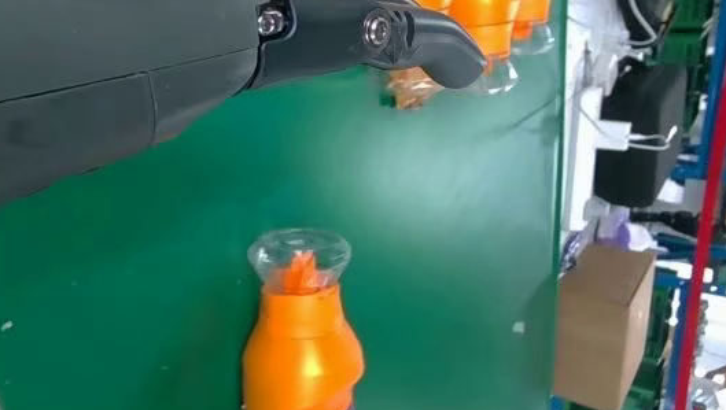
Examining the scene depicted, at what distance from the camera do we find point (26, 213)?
0.245 meters

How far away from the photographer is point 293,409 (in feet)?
1.121

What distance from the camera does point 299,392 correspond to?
342mm

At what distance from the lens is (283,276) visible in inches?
13.54
